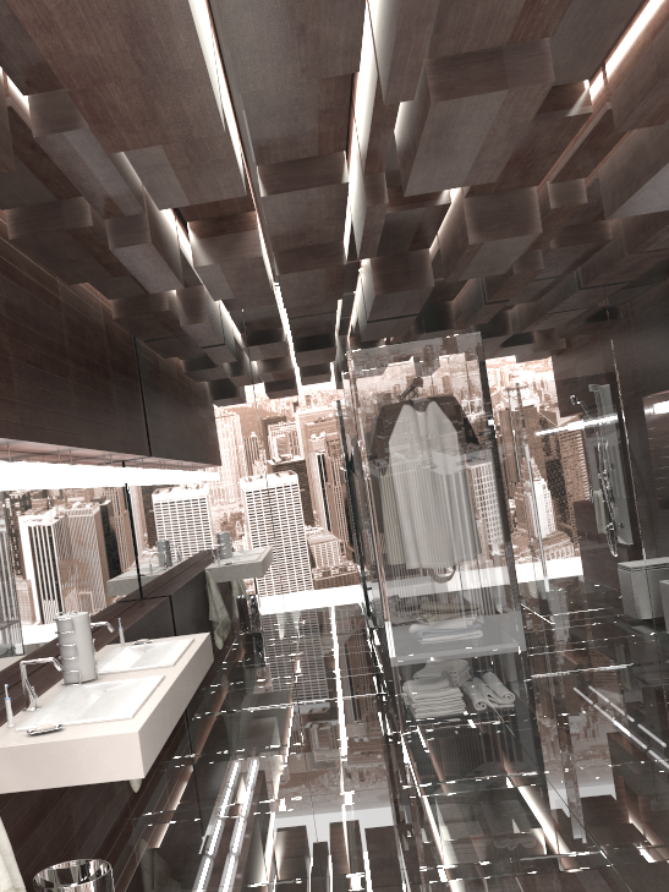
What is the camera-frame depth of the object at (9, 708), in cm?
333.2
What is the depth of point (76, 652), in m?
3.974
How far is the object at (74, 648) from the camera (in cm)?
403.5
